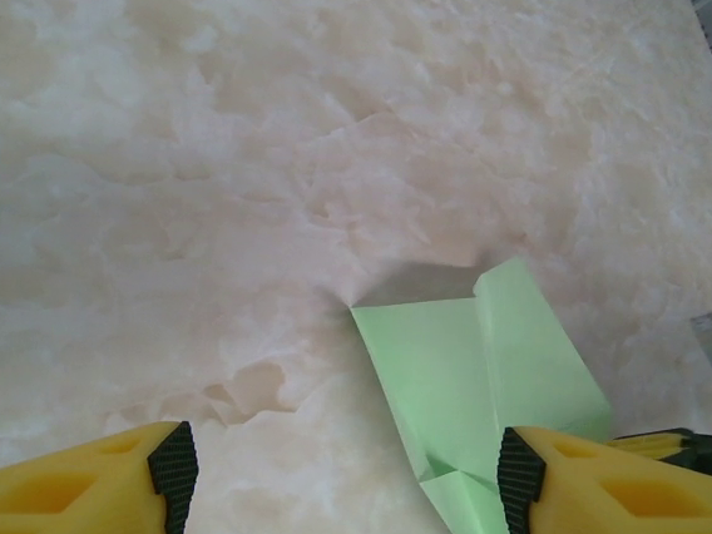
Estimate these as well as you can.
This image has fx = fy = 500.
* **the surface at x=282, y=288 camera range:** 0.26 m
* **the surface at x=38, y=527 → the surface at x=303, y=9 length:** 0.34 m
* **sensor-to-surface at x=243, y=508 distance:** 0.22 m
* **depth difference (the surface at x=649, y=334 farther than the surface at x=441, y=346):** 0.11 m
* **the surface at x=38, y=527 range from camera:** 0.06 m
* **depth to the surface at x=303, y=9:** 0.33 m
